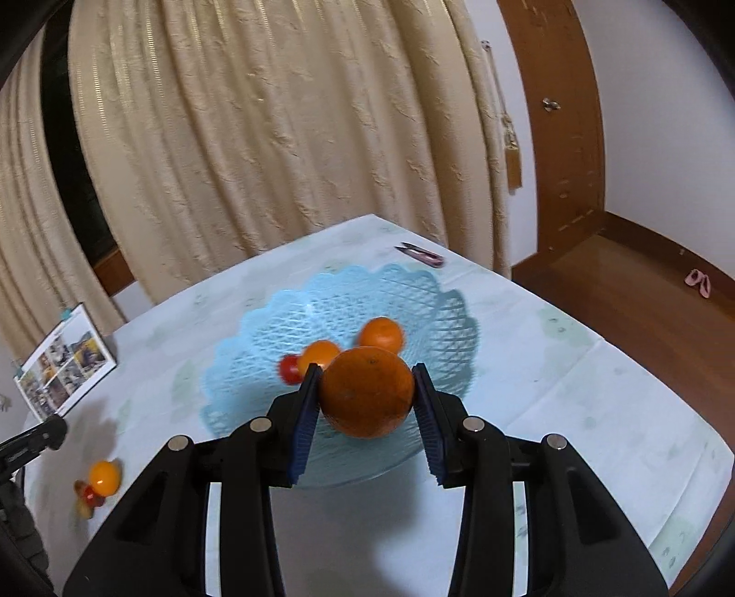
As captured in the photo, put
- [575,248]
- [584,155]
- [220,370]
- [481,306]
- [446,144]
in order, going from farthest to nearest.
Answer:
[575,248] → [584,155] → [446,144] → [481,306] → [220,370]

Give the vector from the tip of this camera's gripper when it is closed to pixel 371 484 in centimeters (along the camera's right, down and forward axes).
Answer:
(0.4, 8.3, 2.7)

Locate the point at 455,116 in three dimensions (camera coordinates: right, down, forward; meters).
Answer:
(0.273, -0.549, 0.680)

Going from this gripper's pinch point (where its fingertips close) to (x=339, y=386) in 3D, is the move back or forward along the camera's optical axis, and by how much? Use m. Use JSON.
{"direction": "back", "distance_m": 0.028}

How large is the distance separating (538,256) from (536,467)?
1648 millimetres

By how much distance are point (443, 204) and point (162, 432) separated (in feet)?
3.035

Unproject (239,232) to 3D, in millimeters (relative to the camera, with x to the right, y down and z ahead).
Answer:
(-353, -194, 727)

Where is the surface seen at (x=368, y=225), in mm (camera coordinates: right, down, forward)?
(8, -146, 529)

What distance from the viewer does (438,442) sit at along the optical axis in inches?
2.86

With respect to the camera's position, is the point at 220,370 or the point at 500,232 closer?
the point at 220,370

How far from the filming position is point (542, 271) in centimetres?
146.7

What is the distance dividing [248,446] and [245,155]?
0.770 metres

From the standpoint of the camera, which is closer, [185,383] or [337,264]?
[185,383]

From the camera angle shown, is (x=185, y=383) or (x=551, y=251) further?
(x=551, y=251)

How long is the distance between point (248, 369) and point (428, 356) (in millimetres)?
156

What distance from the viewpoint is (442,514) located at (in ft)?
0.417

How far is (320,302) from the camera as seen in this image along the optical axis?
0.945 ft

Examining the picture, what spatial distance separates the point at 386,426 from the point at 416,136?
0.802 m

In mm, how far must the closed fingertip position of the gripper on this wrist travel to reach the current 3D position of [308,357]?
104

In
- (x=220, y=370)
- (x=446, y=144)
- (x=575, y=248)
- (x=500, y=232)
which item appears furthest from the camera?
(x=575, y=248)

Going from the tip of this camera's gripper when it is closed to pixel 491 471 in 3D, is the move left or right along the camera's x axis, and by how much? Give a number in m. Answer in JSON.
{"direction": "right", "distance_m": 0.030}

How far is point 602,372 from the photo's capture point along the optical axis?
160 mm

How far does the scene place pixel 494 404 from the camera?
0.178 m

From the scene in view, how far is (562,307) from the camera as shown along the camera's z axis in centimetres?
120.5

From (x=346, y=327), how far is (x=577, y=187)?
1.843 m

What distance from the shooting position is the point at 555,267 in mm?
1466

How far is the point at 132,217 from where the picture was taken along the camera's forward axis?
53.4 cm
